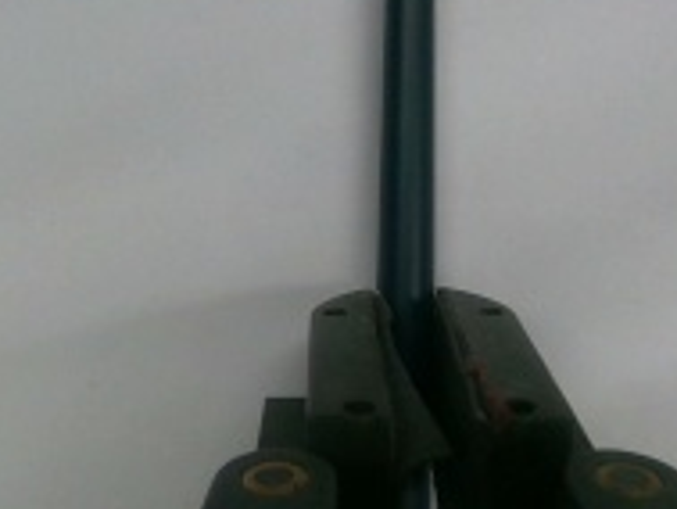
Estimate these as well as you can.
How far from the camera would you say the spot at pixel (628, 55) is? 10.7 cm.
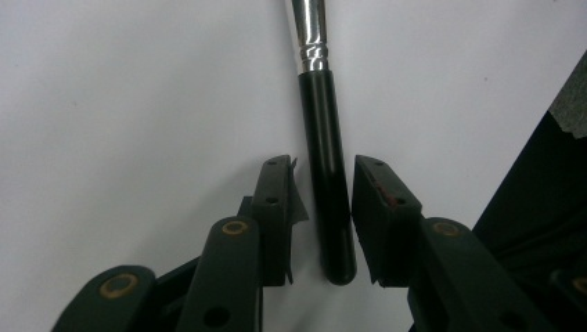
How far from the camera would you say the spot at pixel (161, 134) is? 10.4 cm.
